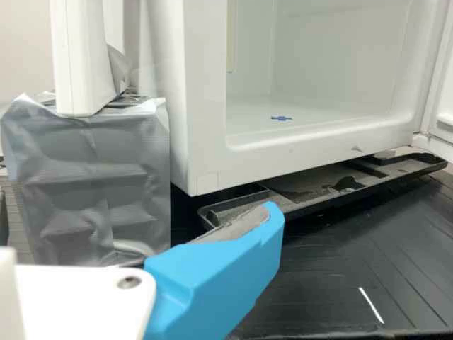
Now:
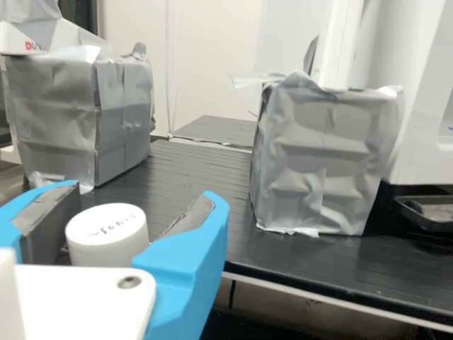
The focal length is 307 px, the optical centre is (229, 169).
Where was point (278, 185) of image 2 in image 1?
[51, 231]
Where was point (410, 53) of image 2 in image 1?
[174, 59]
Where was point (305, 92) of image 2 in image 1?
[42, 121]
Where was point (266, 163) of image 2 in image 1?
[25, 210]
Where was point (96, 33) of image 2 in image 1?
out of view
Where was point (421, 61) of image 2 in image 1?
[181, 68]
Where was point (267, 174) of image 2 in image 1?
[32, 222]
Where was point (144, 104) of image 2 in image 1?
out of view
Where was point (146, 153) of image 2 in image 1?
out of view
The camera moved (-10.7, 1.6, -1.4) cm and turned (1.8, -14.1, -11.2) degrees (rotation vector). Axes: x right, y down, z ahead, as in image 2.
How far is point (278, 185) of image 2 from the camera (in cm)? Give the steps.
Same point in image 1: (51, 231)
Lens distortion: small
Corrected for the turn = (51, 231) rotated by (-1.8, 14.1, 11.2) degrees = (132, 209)
Parallax in x = 132 - 278 = -146 px
Pixels from centre = 132 - 229 = -97 px
Depth = (focal length * move right - pixels from centre * move ahead) / parallax = (307 * (-10.7) - (-97) * (-1.4)) / (-146) = (-3284.9 - 135.8) / (-146) = -3420.7 / (-146) = 23.4 cm
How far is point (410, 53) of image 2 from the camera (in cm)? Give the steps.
Same point in image 1: (174, 59)
Lens distortion: small
Corrected for the turn = (174, 59) rotated by (-1.8, 14.1, 11.2) degrees = (271, 69)
Parallax in x = 271 - 410 = -139 px
Pixels from centre = 271 - 229 = 42 px
Depth = (focal length * move right - pixels from centre * move ahead) / parallax = (307 * (-10.7) - 42 * (-1.4)) / (-139) = (-3284.9 - (-58.8)) / (-139) = -3226.1 / (-139) = 23.2 cm
